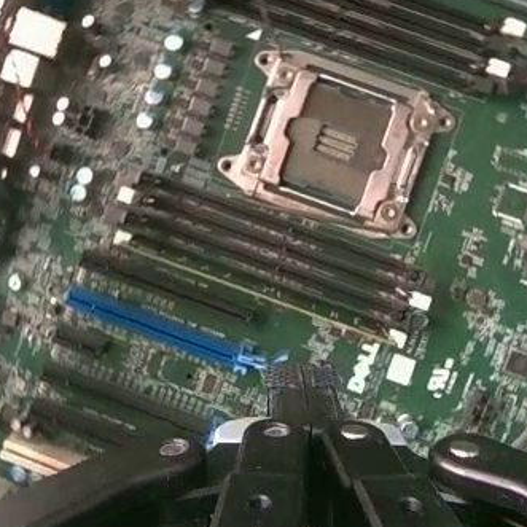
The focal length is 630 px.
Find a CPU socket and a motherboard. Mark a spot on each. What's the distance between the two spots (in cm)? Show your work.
CPU socket: at (341, 136), depth ≈ 30.9 cm
Motherboard: at (290, 161), depth ≈ 31.0 cm
Offset across the image ≈ 2.8 cm
Depth offset = 31.0 − 30.9 = 0.1 cm
Straight-line distance = √(offset across the image² + depth offset²) = √(2.8² + 0.1²) = 2.8 cm
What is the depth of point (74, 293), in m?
0.308
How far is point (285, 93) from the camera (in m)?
0.310
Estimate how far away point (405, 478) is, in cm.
8.8
